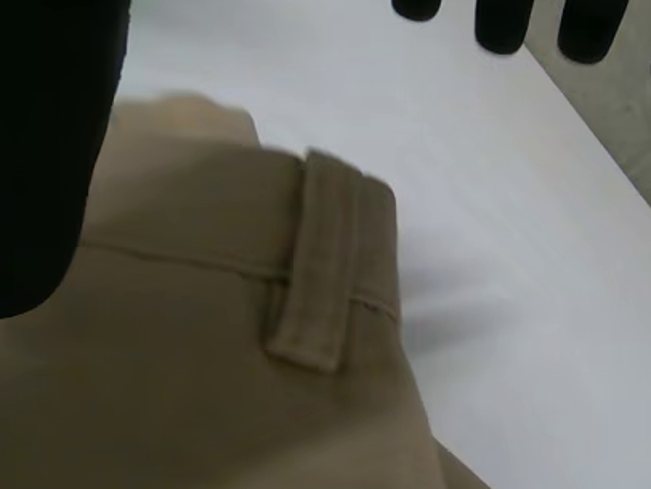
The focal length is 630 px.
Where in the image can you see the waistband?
(212, 217)

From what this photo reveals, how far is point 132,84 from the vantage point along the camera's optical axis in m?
0.26

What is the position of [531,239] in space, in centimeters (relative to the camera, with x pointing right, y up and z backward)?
(12.2, 0.3, -36.4)

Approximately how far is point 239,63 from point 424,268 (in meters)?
0.13

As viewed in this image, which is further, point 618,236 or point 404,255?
point 618,236

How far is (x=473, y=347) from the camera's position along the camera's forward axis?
27.2 cm

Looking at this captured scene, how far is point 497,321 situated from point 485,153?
0.15 m

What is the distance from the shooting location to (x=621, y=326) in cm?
35.9

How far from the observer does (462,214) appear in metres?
0.34

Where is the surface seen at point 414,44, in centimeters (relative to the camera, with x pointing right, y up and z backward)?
(6.4, 14.2, -44.8)

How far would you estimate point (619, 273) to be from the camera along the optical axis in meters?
0.41

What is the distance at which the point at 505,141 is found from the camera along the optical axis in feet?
1.43

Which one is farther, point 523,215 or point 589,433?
point 523,215

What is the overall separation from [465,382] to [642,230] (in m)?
0.31

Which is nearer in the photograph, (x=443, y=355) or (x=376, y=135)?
(x=443, y=355)

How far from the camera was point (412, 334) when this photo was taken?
0.843 ft

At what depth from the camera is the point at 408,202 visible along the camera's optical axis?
31.5cm

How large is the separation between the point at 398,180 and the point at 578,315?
127 millimetres
